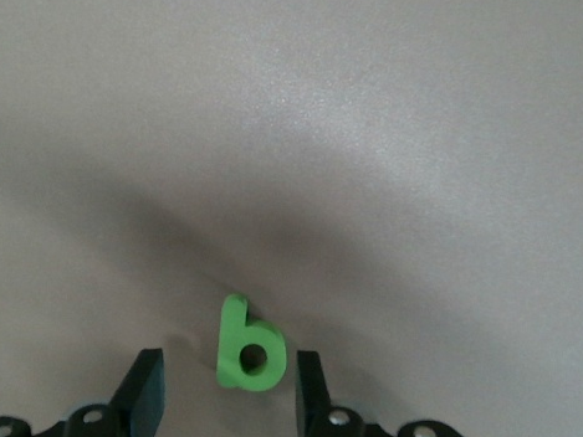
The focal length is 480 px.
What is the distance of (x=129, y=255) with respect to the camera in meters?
0.17

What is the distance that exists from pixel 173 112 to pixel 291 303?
81 mm

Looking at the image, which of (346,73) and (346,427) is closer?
(346,427)

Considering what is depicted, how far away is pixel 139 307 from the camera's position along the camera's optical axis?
0.582 ft

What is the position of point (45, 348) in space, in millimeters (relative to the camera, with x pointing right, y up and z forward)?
(-94, -50, 179)

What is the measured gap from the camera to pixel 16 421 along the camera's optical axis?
0.355 feet

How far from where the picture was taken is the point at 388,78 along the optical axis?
168 millimetres

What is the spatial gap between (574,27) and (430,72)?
0.05 metres

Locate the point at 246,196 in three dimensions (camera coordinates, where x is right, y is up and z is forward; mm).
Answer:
(-16, 8, 173)

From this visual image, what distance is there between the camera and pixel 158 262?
0.18m

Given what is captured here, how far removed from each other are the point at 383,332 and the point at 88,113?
133 millimetres

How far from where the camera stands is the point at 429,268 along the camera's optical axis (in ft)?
0.58

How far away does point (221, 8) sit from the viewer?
6.49 inches

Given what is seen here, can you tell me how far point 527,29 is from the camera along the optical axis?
0.545 ft

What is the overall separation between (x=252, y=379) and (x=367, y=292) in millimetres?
52

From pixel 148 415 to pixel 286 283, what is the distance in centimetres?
6.5

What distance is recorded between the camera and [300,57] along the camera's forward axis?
0.17 metres

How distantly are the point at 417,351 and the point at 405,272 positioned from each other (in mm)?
30

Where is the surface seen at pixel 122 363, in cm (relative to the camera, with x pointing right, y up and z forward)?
(-6.4, -5.5, 18.0)

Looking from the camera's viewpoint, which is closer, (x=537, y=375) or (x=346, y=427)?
(x=346, y=427)
